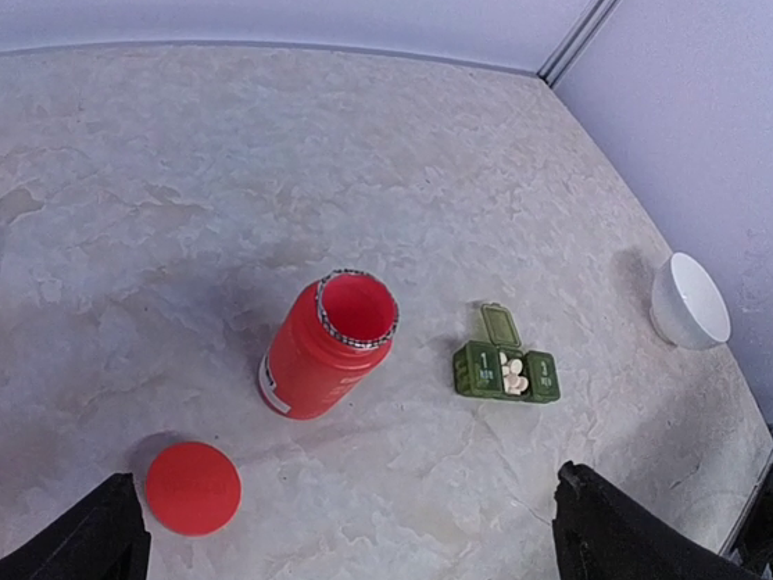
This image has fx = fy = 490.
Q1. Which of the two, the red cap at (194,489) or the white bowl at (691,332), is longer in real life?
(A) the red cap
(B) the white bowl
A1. B

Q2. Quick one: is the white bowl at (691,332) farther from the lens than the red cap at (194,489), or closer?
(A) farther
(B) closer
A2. A

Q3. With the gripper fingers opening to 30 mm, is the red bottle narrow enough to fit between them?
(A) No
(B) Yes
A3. A

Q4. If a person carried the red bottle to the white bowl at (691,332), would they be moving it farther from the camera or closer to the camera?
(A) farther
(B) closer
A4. A

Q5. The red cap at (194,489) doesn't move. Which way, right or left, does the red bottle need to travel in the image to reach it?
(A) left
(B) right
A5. A

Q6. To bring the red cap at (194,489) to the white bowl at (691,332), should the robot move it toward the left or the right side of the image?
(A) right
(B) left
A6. A

